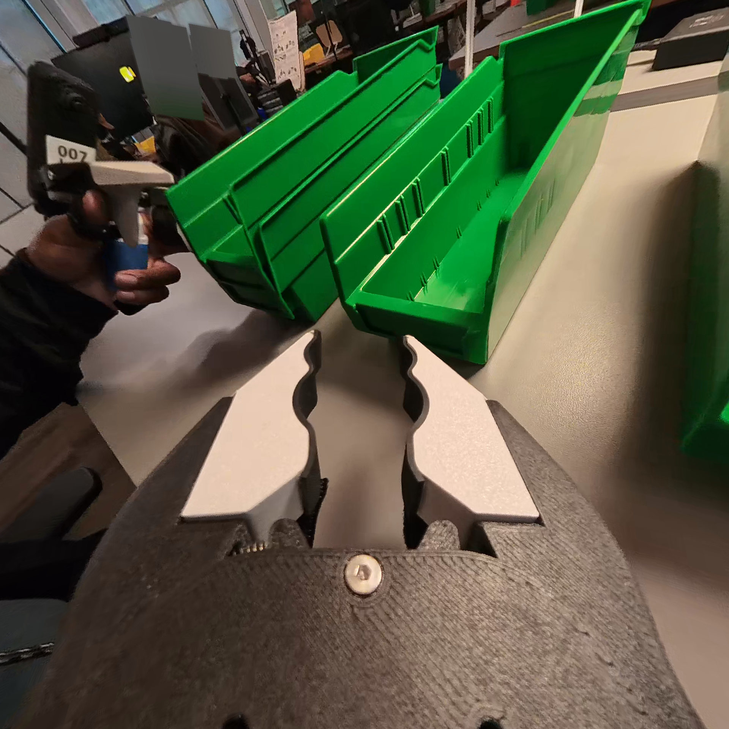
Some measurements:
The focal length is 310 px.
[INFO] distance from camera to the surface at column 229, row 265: 252 mm
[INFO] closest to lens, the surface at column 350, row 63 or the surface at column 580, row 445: the surface at column 580, row 445
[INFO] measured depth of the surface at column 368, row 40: 3049 mm
